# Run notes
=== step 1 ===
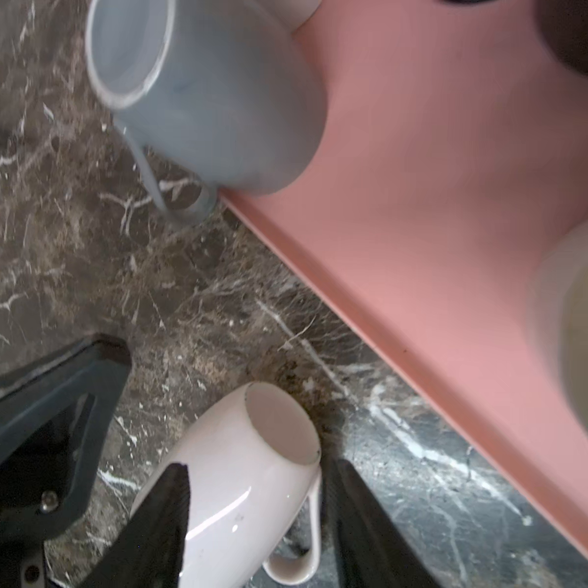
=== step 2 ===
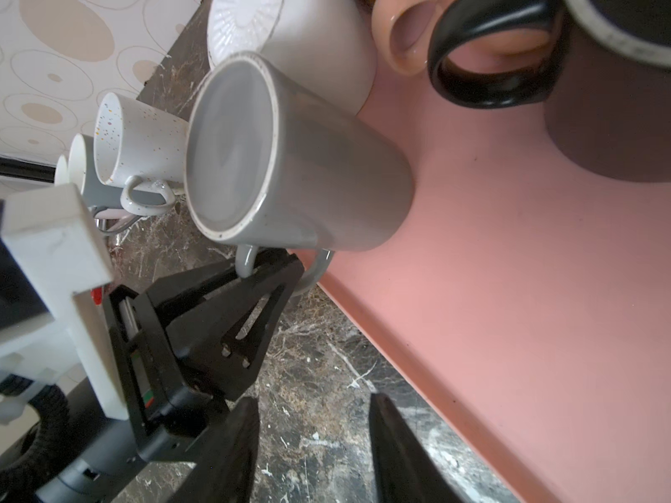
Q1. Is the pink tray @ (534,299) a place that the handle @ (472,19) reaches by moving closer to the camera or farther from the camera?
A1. Farther

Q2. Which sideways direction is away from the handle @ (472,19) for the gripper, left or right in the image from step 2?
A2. Left

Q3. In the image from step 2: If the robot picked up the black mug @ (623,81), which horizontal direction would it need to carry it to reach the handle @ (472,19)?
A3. Left

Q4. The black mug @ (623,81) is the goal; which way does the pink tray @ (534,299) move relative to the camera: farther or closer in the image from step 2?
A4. Closer

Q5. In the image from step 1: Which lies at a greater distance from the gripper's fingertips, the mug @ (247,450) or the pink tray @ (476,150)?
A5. The pink tray

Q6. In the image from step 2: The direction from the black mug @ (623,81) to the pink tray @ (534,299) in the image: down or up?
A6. Down

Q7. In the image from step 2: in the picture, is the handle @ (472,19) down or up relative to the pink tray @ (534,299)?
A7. Up

